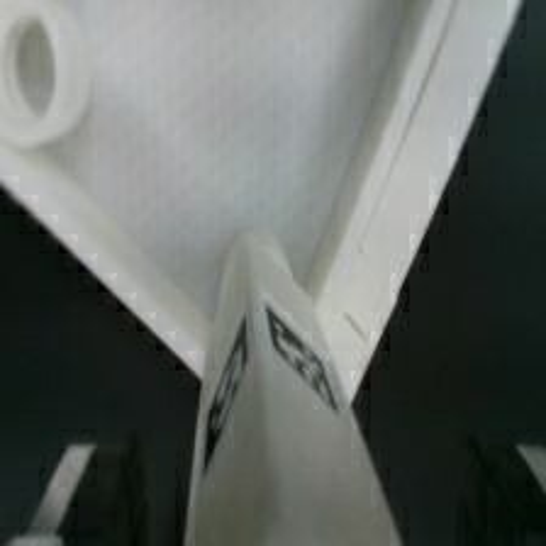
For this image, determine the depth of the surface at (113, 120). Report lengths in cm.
The surface at (113, 120) sits about 16.9 centimeters away.
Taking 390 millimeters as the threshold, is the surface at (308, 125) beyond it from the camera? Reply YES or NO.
NO
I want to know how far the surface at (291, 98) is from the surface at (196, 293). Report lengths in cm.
Around 6.7 centimeters, point to point.
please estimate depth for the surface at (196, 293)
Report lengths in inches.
I'd say 7.2 inches.
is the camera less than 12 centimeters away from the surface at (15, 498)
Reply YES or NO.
NO
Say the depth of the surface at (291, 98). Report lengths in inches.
Looks like 6.8 inches.
